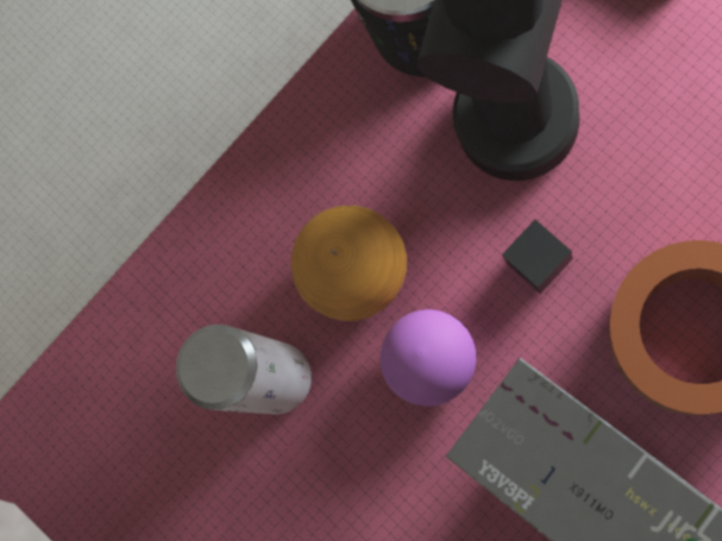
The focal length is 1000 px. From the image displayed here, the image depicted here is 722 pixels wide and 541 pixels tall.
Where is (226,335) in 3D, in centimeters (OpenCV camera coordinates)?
(-8.3, 4.1, 62.4)

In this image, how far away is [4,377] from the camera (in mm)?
1530

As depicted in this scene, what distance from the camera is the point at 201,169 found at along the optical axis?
1.514m

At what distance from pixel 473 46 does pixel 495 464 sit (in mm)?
223

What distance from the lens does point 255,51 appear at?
60.07 inches

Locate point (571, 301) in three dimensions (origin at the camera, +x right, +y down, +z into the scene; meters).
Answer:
(0.151, 0.022, 0.713)

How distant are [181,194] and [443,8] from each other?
40.49 inches

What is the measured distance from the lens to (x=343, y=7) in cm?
150.5

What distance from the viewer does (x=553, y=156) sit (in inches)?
27.57

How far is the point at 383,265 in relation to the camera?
0.682m

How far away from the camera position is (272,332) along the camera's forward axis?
758mm

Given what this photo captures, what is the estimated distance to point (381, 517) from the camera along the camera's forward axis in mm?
718

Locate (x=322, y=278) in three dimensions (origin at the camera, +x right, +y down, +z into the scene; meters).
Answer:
(-0.026, 0.006, 0.680)

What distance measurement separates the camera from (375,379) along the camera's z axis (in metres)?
0.735
